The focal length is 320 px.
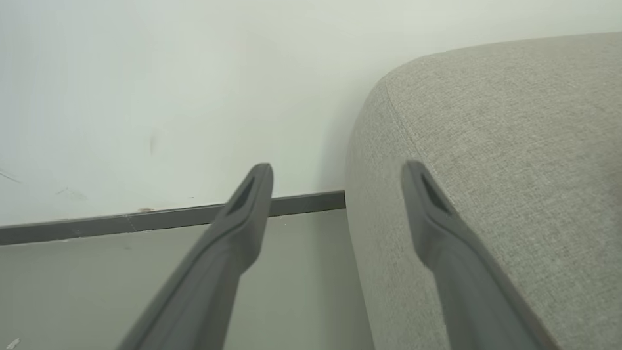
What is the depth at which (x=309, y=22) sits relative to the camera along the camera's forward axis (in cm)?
37.1

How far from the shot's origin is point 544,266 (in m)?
0.144

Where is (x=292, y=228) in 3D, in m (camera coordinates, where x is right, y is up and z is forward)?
(-0.032, -0.096, 0.595)

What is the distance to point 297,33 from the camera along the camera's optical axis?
0.380 metres

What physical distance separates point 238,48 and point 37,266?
0.536 m

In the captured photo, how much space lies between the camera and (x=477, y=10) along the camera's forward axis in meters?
0.368

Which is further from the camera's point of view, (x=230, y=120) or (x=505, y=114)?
(x=230, y=120)

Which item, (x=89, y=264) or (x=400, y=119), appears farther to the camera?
(x=89, y=264)

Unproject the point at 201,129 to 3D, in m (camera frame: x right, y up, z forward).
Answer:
(-0.156, 0.065, 0.471)

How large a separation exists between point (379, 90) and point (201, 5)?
22.0 cm

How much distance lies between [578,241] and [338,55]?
12.84 inches

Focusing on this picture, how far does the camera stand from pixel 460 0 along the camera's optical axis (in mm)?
360

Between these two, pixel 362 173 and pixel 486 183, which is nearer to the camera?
pixel 486 183

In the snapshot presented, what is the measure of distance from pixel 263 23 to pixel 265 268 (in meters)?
0.369

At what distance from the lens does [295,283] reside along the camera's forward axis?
519 mm

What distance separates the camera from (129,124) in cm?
45.9

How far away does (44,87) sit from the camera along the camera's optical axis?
41.2 centimetres

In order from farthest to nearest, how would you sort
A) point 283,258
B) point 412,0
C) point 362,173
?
point 283,258 > point 412,0 > point 362,173

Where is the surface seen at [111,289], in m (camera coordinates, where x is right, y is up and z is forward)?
(-0.319, -0.184, 0.535)

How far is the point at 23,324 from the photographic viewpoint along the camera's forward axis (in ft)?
1.645

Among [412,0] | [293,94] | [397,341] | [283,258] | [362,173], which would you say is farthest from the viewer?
[283,258]

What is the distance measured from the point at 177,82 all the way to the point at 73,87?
13.2 cm

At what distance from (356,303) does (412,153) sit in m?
0.331
